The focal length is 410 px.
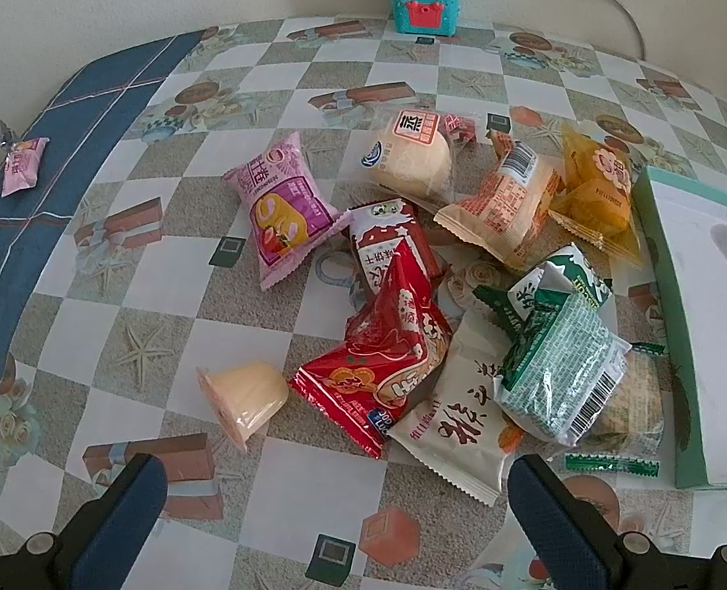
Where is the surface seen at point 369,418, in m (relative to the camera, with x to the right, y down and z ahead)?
(0.003, 0.057, 0.180)

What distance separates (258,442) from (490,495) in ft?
0.404

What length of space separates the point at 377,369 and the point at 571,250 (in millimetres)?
133

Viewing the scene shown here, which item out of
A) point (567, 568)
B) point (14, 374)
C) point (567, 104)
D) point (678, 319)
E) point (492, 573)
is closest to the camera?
point (567, 568)

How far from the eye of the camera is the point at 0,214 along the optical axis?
0.329 meters

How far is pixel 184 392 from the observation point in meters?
0.214

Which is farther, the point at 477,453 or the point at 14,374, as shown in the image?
the point at 14,374

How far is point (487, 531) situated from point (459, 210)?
0.564 feet

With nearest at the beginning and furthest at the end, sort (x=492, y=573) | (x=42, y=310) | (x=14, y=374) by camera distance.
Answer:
(x=492, y=573) < (x=14, y=374) < (x=42, y=310)

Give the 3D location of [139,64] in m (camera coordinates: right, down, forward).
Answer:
(-0.309, -0.344, 0.447)

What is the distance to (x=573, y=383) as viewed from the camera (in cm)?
15.9

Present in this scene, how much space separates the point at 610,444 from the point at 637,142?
0.290 metres

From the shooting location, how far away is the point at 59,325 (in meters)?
0.244

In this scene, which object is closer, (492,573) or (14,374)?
(492,573)

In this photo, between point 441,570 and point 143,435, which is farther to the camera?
point 143,435

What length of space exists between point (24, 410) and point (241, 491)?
0.191 meters

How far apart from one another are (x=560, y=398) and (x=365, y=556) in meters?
0.117

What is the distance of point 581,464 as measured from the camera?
169mm

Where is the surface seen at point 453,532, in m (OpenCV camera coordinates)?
(0.046, 0.114, 0.170)

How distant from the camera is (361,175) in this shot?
28.6cm

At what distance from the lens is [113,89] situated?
42.1 cm

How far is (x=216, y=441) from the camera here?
20.0cm

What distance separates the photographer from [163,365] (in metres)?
0.223
